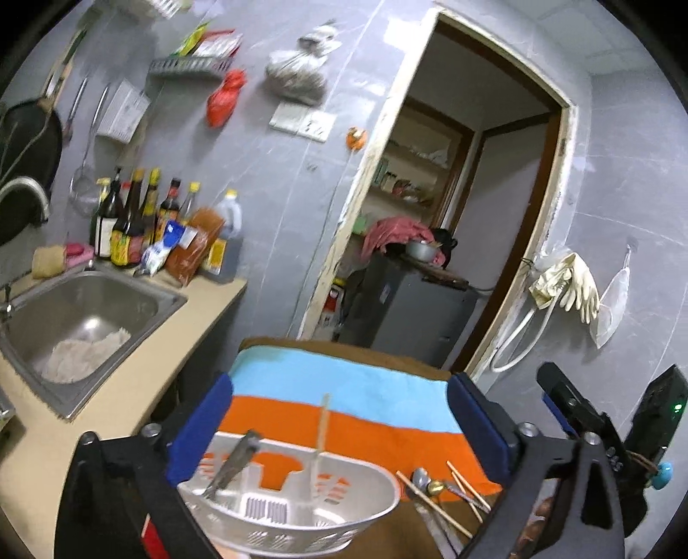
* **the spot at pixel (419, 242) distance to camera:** 147 centimetres.
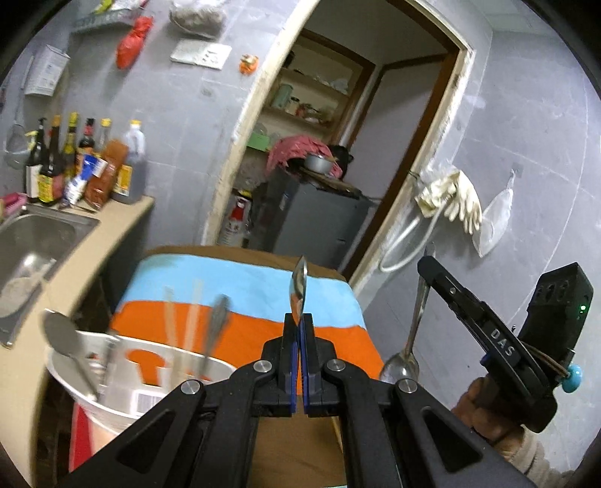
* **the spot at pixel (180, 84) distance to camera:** 48 centimetres.
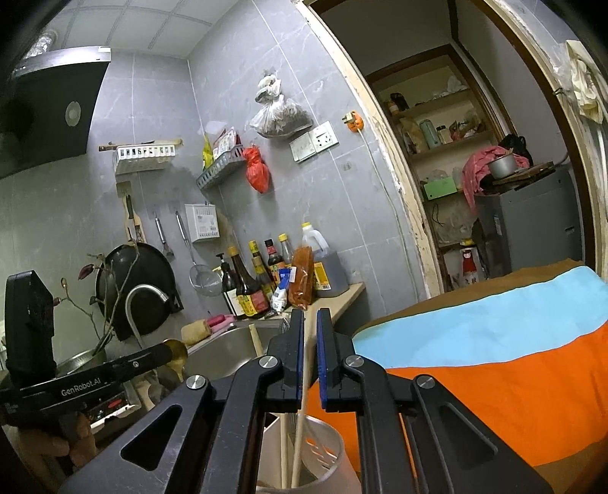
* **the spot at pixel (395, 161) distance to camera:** 62 centimetres.
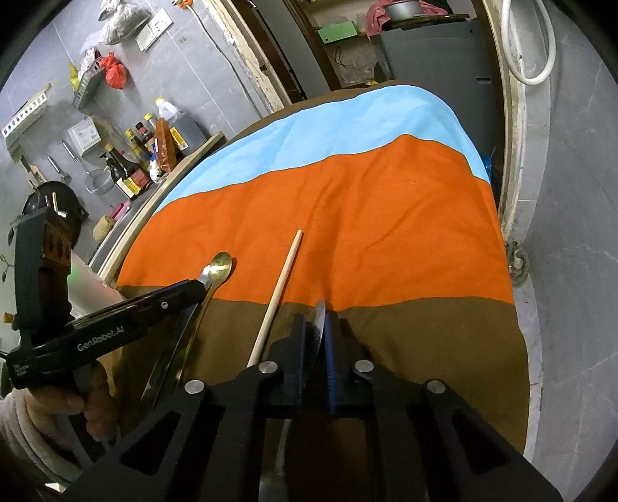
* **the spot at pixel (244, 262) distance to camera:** 18 centimetres.
